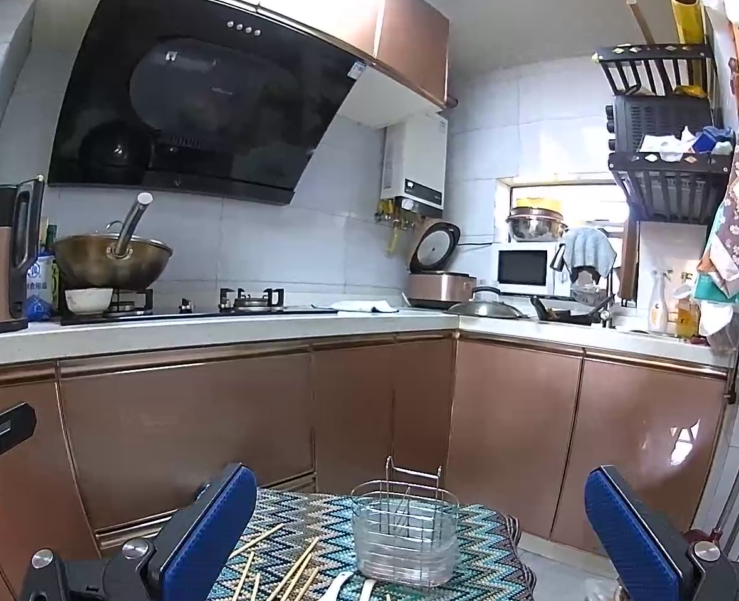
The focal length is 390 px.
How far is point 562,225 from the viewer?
1630 mm

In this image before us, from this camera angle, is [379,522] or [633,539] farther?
[379,522]

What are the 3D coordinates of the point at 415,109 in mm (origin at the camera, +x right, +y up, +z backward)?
(171, 819, -1500)

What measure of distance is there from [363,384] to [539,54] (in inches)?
73.00

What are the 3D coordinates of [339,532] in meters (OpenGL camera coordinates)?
(-0.062, -0.388, -0.571)

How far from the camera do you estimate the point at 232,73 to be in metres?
0.905

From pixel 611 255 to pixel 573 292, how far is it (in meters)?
0.249

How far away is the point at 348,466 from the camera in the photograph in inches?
38.73

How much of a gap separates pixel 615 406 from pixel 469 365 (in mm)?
514

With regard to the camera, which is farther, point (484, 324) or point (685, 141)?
point (484, 324)

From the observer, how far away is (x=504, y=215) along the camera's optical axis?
1.830 metres

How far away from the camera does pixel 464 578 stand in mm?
440

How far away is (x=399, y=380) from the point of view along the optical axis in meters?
1.117

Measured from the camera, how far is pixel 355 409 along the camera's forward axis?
0.995m

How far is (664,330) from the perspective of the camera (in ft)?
3.879

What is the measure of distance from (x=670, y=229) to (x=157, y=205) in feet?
6.264

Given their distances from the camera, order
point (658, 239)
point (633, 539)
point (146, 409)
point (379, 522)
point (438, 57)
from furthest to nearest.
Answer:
point (438, 57) → point (658, 239) → point (146, 409) → point (379, 522) → point (633, 539)

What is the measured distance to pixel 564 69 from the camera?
155.8cm

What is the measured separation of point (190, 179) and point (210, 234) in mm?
218

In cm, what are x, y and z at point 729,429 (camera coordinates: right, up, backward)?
(83.9, -27.2, -57.1)

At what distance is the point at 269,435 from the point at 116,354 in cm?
38.9

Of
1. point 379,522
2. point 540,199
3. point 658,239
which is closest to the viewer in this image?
point 379,522

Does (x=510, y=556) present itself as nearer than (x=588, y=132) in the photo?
Yes
